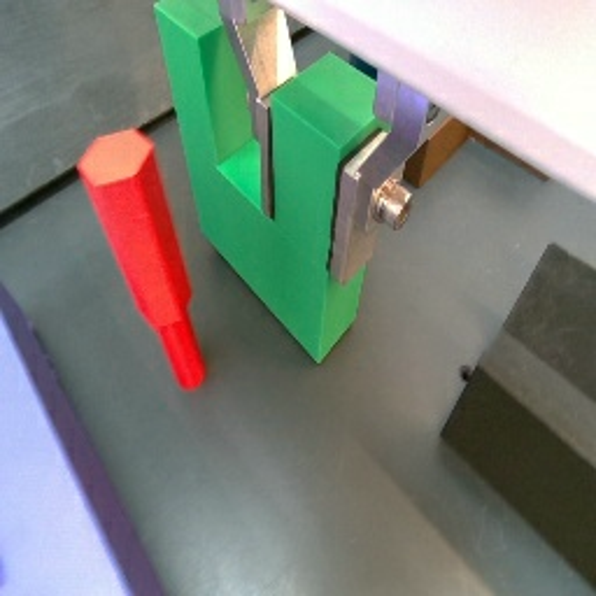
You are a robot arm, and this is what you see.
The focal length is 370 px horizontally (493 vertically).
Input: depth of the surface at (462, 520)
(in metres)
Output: 0.153 m or so.
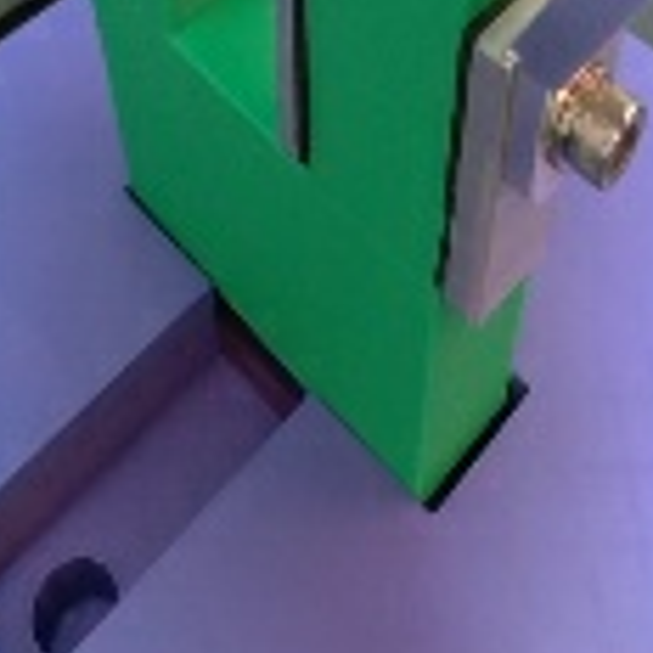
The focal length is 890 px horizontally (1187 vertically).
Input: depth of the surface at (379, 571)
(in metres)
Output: 0.175 m or so.
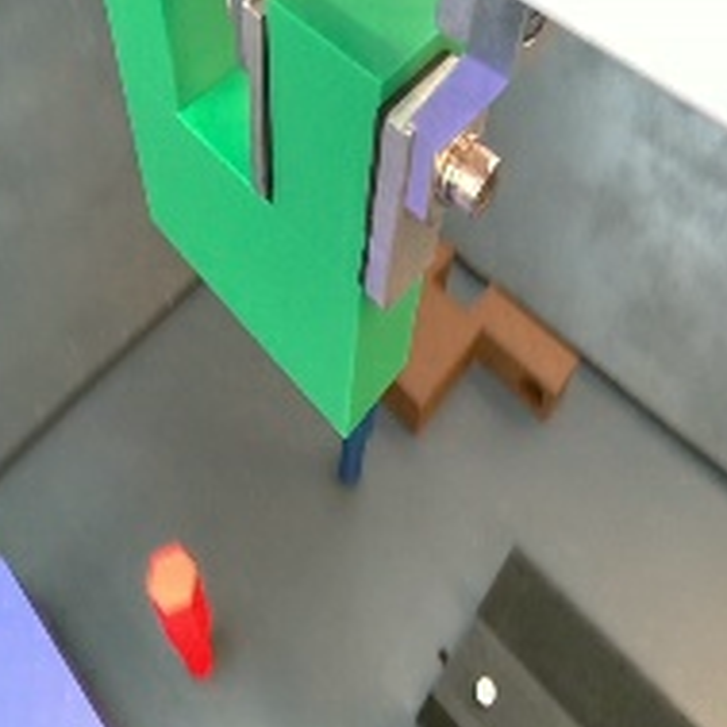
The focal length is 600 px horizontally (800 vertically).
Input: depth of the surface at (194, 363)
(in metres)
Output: 0.436 m or so.
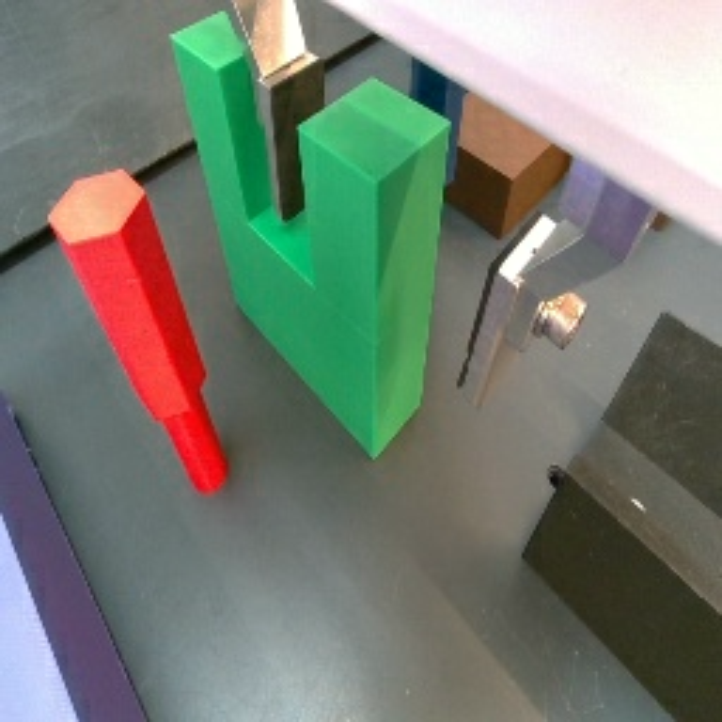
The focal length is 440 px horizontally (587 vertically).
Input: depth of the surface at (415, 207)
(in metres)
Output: 0.124 m or so.
